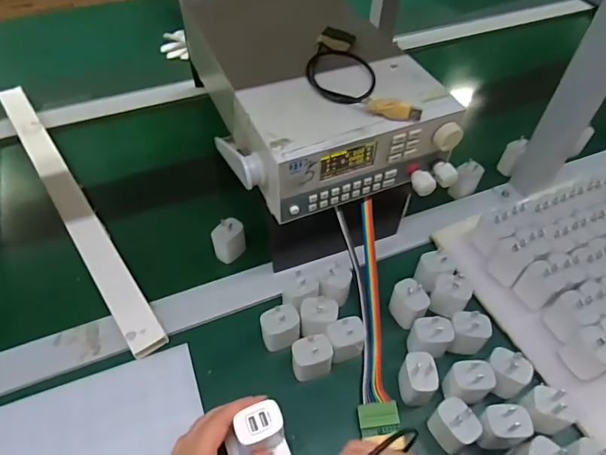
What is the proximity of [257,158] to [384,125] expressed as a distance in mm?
130

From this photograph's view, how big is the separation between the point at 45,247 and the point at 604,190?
0.80 meters

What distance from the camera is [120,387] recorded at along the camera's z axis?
0.46 m

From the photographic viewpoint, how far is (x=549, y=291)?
0.49 meters

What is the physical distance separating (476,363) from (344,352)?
135 mm

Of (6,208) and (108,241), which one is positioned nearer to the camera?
(108,241)

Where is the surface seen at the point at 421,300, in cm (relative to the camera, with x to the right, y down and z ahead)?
(13.2, 8.0, 47.9)

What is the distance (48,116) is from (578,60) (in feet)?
2.54

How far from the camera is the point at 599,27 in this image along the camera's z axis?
1.530 ft

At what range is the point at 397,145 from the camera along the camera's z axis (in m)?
0.44

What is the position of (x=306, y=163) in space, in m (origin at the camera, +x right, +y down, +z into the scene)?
(0.004, -0.060, 0.410)

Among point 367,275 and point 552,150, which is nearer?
point 367,275

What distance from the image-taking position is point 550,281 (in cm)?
48.6

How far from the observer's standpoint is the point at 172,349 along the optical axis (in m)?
0.49

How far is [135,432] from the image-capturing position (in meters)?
0.44

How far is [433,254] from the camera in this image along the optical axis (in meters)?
0.51

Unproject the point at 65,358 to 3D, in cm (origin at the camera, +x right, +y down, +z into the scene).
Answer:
(-26.5, 14.6, 48.3)

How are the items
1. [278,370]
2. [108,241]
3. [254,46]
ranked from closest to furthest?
[278,370] → [108,241] → [254,46]

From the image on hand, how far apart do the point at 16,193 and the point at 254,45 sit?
1.388ft

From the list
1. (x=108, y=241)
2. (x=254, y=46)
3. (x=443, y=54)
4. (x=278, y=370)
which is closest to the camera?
(x=278, y=370)

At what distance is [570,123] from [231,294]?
18.68 inches

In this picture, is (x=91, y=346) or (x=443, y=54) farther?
(x=443, y=54)

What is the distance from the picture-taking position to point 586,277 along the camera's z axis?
1.638 feet
